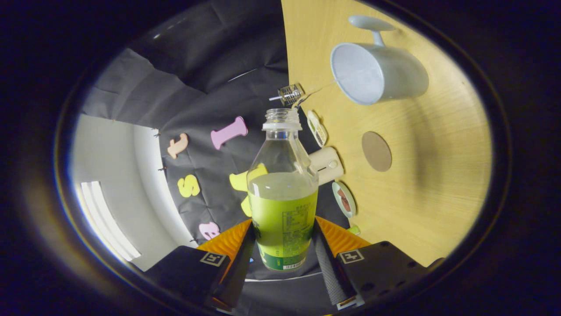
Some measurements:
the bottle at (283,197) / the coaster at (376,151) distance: 32.5 centimeters
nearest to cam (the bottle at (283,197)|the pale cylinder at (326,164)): the bottle
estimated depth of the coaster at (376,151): 30.7 centimeters
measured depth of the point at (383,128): 23.9 centimeters
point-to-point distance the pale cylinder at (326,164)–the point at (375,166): 20.9 centimeters
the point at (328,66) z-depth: 29.9 centimeters
